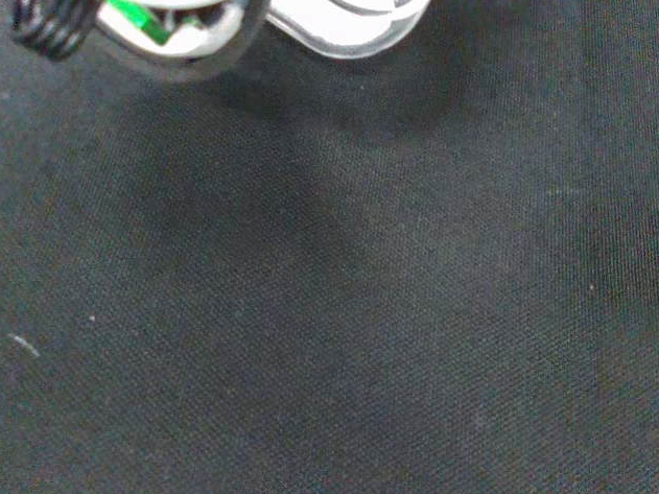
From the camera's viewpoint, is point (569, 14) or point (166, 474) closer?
point (166, 474)

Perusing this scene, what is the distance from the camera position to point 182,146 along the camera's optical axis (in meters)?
0.126

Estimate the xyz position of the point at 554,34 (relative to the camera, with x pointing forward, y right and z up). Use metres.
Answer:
(0.152, 0.053, 0.050)

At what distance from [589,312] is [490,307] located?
0.77 inches

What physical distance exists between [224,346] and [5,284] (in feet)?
0.127

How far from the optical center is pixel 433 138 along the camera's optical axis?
0.135 m

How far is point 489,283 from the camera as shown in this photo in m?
0.122

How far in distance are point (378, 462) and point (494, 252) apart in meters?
0.047

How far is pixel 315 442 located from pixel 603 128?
9.3 centimetres

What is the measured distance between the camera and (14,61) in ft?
0.425

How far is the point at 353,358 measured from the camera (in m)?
0.113

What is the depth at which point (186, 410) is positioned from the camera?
106 millimetres

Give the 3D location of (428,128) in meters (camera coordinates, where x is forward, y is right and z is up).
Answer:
(0.136, 0.021, 0.025)

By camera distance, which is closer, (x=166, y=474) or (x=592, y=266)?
(x=166, y=474)

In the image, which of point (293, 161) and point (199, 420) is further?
point (293, 161)

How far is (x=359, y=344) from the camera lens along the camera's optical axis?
11.4 cm

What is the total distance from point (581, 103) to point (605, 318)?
5.1cm

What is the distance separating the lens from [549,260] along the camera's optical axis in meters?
0.126

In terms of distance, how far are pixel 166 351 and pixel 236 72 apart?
0.061 meters

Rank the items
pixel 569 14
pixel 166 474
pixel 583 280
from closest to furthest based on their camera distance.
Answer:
pixel 166 474 → pixel 583 280 → pixel 569 14

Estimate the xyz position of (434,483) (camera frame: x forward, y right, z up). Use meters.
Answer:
(0.106, 0.017, -0.039)

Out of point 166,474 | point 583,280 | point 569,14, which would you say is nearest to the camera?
point 166,474

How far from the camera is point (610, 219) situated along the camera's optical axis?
0.132 m
